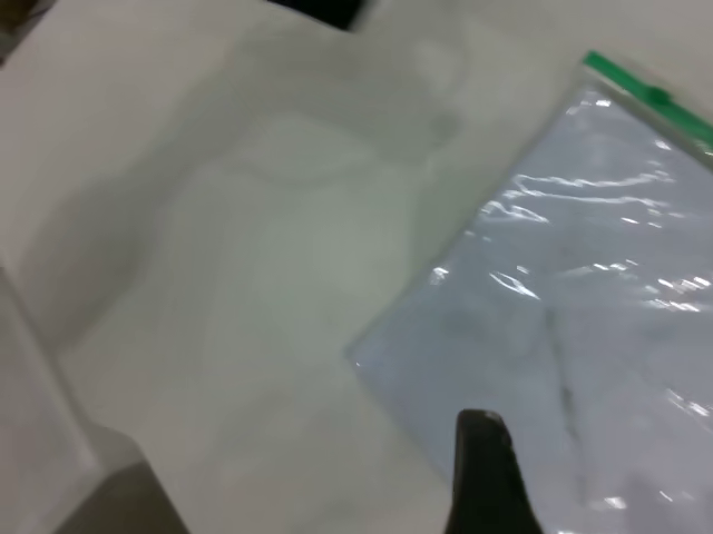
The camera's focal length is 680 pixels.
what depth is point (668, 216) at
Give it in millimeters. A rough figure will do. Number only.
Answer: 362
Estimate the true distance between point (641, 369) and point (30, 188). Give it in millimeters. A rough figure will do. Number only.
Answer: 511
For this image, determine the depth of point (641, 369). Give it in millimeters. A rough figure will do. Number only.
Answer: 345
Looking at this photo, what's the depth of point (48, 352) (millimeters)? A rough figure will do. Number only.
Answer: 528
